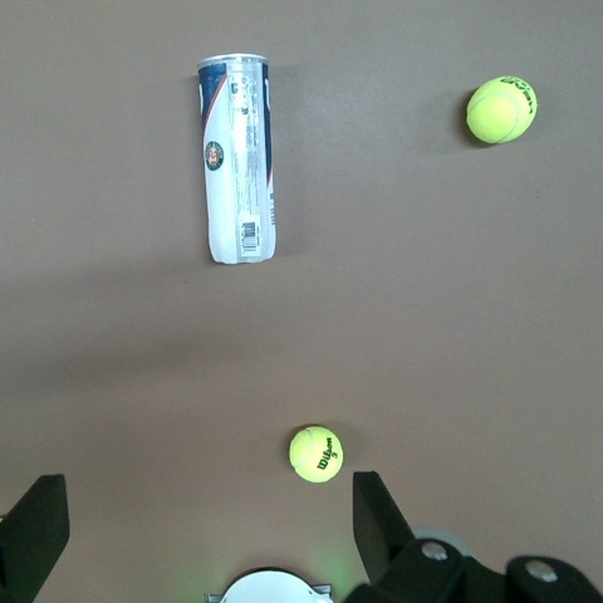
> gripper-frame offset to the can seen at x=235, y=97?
To bring the fingertips to the can seen at x=235, y=97, the gripper must move 0.7 centimetres to the right, 22.8 centimetres up and 35.1 centimetres forward.
